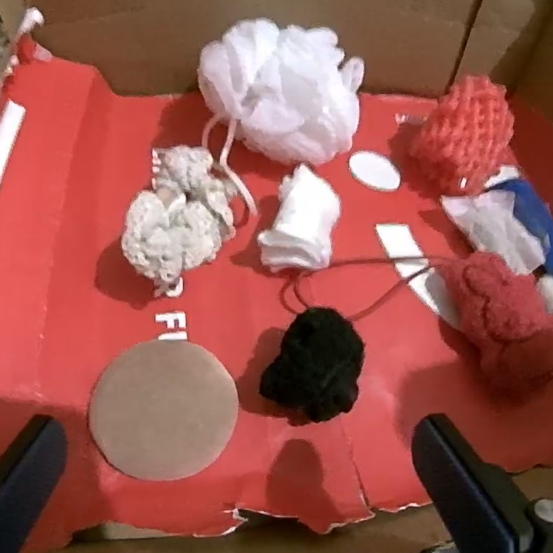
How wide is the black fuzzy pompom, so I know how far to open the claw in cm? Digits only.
2.9
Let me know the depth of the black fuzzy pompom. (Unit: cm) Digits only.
13.9
